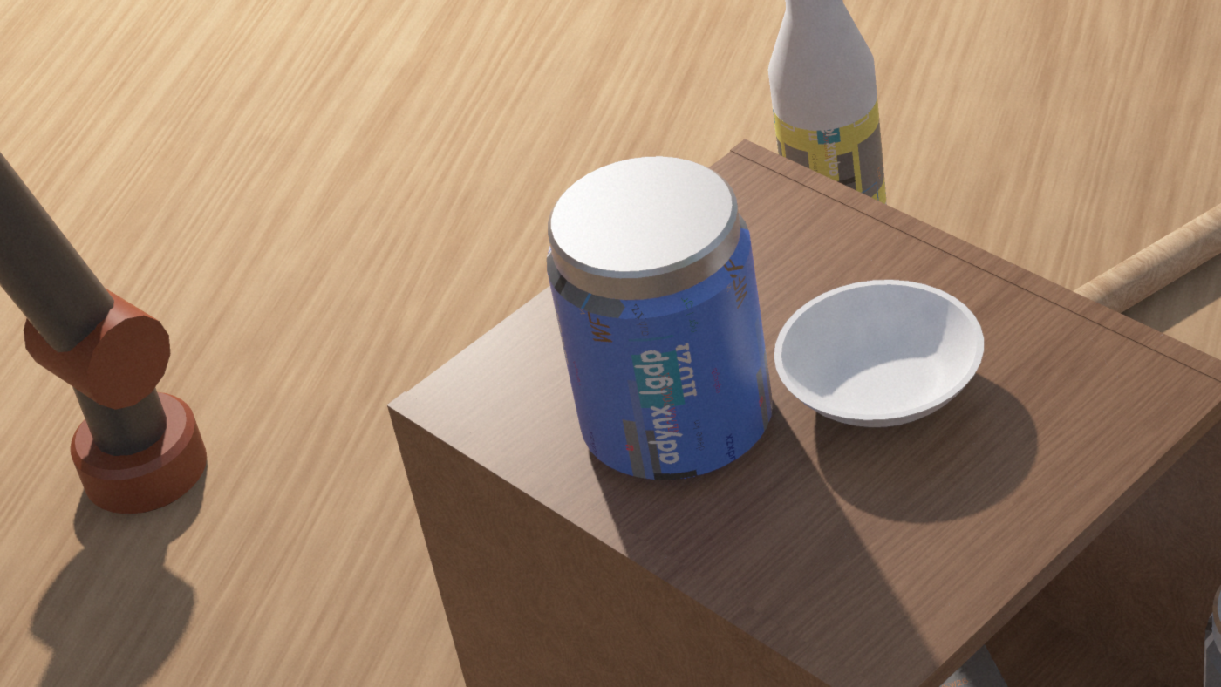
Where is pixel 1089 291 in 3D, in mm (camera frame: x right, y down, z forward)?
(270, -29, 1351)

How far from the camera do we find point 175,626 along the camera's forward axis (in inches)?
50.93

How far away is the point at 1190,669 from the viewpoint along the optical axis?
1.132m

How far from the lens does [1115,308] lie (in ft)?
4.440

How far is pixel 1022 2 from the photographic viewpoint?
1.617 metres

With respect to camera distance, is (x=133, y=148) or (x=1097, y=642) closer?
(x=1097, y=642)

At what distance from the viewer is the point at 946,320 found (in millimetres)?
1030

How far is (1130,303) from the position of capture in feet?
4.461

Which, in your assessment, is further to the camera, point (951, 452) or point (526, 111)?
point (526, 111)

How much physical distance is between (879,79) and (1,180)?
613 mm

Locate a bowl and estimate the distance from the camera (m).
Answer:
[879,352], 1.038 m

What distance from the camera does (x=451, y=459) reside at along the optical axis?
1.047 metres

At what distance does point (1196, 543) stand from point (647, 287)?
0.307 meters

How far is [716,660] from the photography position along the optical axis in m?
0.967

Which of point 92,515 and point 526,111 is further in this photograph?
point 526,111

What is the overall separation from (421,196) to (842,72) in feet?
1.107

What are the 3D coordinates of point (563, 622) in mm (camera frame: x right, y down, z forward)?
(-21, 123, 1058)

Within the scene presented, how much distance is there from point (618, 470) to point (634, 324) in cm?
8.8
